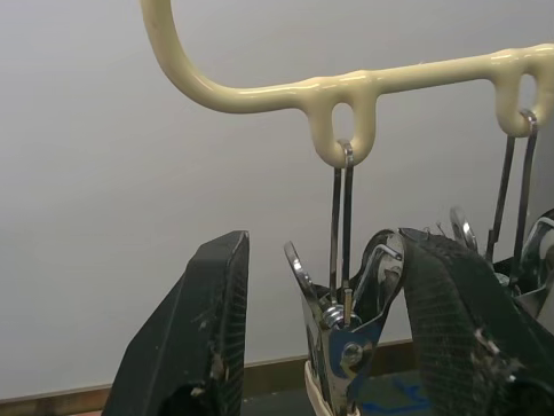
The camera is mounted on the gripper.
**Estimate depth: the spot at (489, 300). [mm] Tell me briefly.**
About 69 mm.

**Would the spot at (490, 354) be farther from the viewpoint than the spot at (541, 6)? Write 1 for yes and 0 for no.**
0

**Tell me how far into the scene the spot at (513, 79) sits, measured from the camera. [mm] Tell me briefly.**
Estimated at 135 mm.

